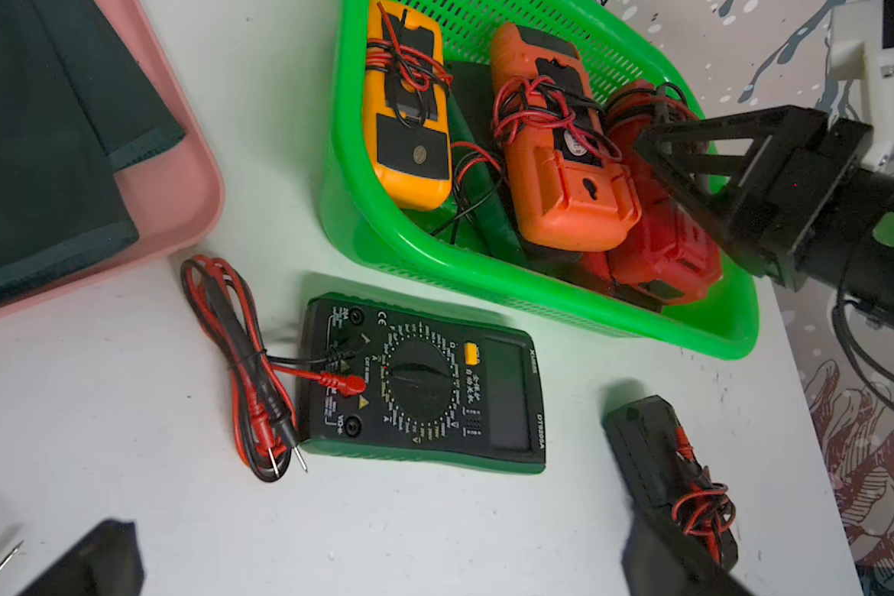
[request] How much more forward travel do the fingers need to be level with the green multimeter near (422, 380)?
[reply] ~0.167 m
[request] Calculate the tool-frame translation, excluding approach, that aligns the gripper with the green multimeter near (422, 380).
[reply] right: 0.022 m / down: 0.108 m
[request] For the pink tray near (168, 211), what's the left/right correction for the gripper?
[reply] left: 0.114 m
